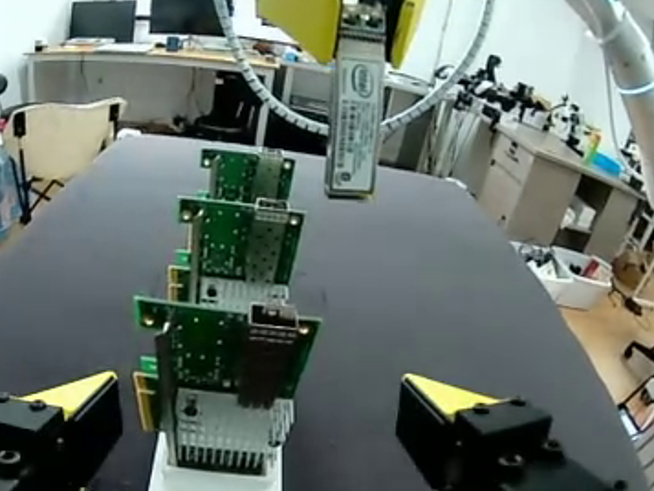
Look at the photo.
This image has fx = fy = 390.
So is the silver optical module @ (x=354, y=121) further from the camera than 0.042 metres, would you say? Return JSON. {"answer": true}
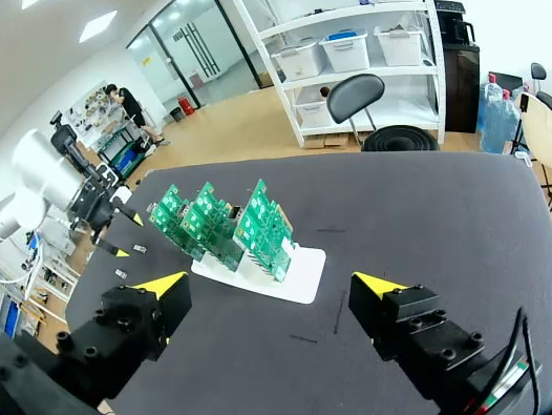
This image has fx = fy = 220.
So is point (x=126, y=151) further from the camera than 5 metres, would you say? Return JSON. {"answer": false}
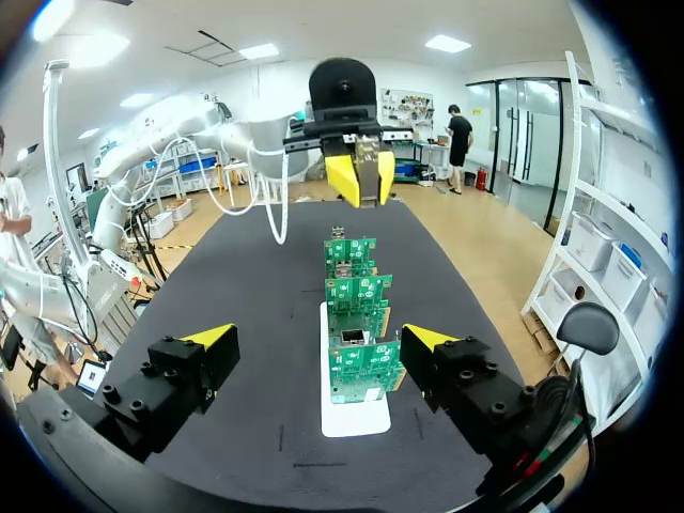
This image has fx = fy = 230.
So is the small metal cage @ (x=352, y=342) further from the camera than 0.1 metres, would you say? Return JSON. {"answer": true}
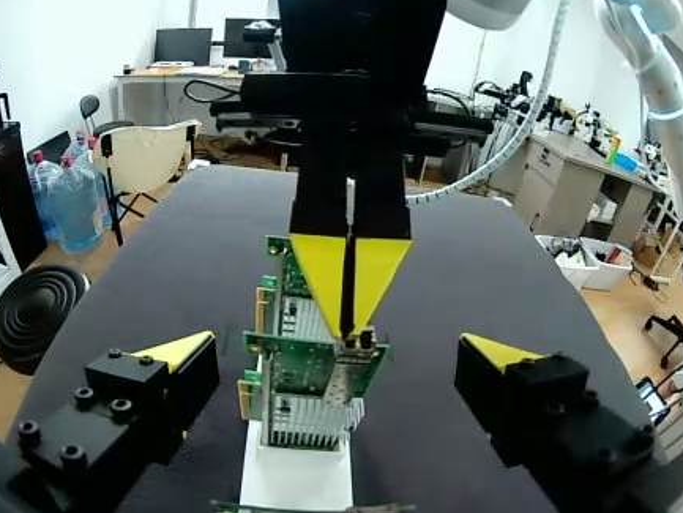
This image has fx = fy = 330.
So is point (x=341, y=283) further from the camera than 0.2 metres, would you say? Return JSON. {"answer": false}
